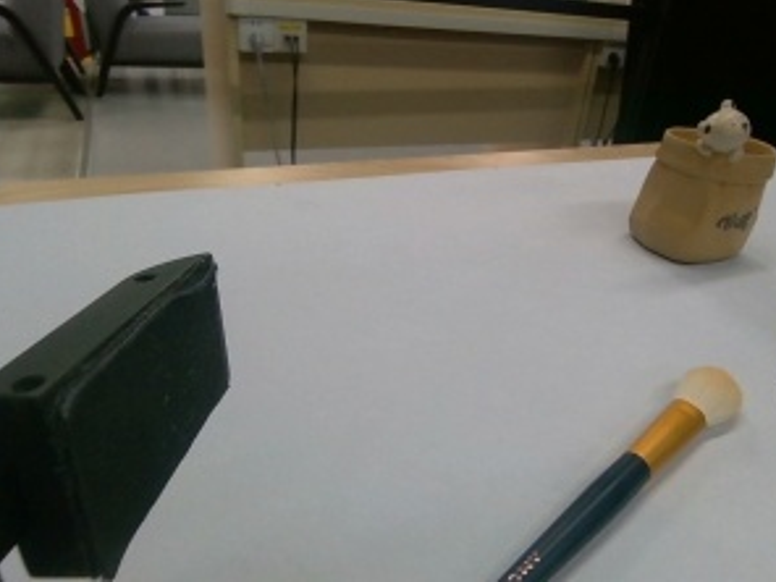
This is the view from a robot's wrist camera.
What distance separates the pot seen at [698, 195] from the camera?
approx. 36.6 cm
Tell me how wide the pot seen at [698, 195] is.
approx. 7.4 cm
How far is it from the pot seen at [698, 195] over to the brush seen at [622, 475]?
approx. 23.0 cm
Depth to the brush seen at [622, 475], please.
approx. 19.7 cm
